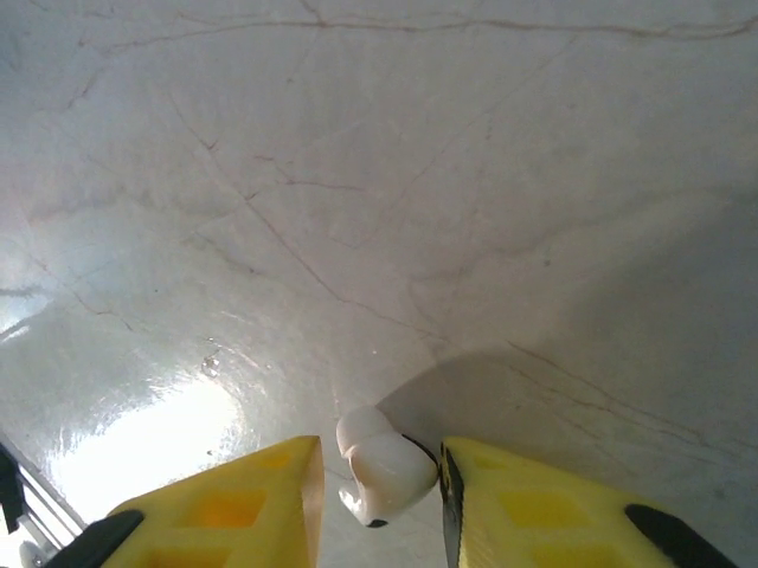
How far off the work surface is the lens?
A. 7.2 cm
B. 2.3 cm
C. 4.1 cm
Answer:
A
